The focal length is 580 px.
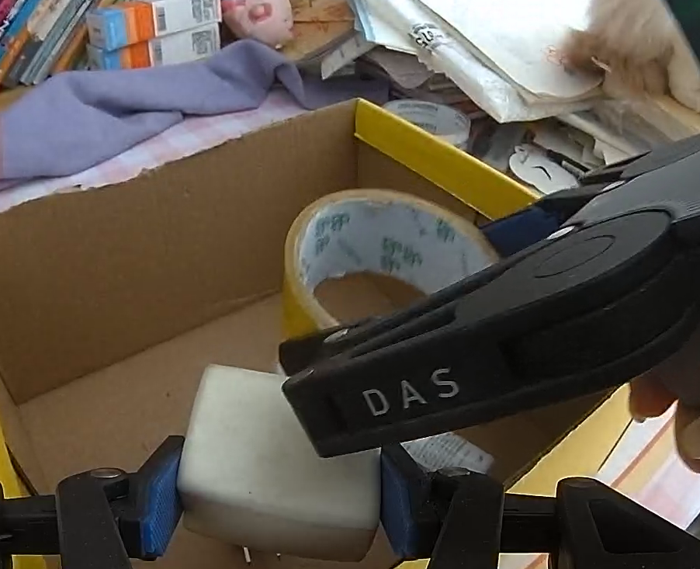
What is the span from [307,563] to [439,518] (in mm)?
153

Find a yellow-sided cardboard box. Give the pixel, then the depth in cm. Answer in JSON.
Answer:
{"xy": [157, 230], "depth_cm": 27.8}

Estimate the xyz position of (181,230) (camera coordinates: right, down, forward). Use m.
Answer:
(-0.085, -0.028, 0.287)

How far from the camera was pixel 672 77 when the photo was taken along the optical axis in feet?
1.44

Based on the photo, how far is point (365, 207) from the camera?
23.0 cm

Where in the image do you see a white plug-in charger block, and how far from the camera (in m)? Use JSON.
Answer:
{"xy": [273, 463], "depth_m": 0.126}

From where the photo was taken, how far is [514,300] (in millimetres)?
98

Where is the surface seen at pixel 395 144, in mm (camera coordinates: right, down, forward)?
(25, -74, 303)

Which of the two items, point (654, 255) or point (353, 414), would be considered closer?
point (654, 255)

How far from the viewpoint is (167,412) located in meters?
0.28

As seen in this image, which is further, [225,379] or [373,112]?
[373,112]

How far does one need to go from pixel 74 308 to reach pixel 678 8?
277mm

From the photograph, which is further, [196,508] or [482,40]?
[482,40]

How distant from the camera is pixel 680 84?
43.3 cm

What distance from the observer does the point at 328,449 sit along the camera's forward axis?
120mm

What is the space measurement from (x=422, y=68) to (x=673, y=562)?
0.54 meters

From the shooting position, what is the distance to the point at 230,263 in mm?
321

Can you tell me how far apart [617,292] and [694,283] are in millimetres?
15

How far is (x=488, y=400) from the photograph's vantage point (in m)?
0.10
